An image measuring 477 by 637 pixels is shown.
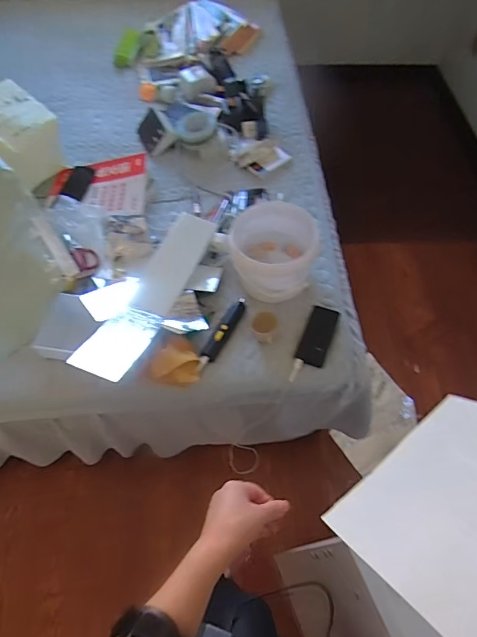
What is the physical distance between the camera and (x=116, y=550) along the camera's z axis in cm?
112.1

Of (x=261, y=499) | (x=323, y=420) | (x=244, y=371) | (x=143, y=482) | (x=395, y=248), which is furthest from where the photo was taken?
(x=395, y=248)

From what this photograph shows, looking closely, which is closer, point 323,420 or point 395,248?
point 323,420

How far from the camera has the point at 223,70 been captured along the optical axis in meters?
1.434

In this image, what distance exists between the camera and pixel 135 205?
112.8 cm

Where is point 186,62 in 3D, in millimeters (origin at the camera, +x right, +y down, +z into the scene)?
(-183, -897, 1469)

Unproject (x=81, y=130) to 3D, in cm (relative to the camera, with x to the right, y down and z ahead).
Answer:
(-50.9, -60.9, 135.8)

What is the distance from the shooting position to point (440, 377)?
1.368 metres

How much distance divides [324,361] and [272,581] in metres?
0.626

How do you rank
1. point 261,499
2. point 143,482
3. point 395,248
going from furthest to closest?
1. point 395,248
2. point 143,482
3. point 261,499

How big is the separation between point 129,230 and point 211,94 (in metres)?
0.626

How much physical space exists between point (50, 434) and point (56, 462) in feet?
0.410

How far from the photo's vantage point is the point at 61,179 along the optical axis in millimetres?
1218

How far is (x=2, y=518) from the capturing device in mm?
1136

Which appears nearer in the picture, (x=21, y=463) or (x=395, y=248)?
(x=21, y=463)

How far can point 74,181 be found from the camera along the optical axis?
1226mm

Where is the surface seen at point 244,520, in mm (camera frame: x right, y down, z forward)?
(6, 206, 428)

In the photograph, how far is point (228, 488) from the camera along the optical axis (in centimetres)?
48.4

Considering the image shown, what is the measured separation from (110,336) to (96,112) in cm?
94.7

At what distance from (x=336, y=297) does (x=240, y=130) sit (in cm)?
66.1

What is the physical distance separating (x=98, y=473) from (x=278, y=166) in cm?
103.1

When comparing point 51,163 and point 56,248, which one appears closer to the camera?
point 56,248

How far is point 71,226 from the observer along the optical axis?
3.477 ft
